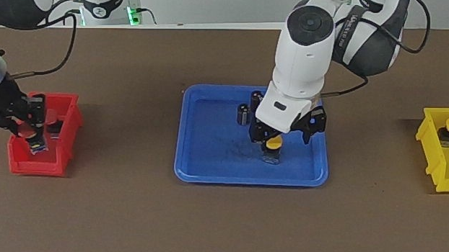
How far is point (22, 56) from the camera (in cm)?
117.3
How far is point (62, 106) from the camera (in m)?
1.014
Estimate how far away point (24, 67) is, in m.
1.146
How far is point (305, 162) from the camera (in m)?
1.000
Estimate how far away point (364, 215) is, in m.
0.931
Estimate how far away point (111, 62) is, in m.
1.168
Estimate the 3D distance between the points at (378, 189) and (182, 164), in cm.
43.2
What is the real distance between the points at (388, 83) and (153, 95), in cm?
59.6
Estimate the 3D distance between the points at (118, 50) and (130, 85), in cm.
13.0
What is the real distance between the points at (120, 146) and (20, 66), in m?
0.380
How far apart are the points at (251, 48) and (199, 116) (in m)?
0.264
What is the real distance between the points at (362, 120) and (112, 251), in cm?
63.6
